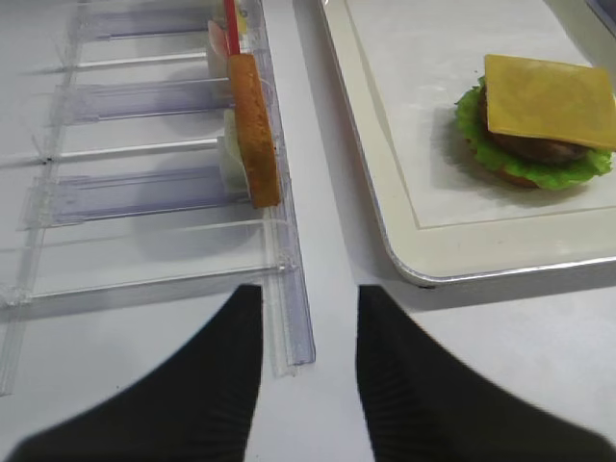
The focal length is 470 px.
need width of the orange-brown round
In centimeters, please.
1.9cm
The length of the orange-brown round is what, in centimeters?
9.6cm
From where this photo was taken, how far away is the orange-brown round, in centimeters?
26.4cm
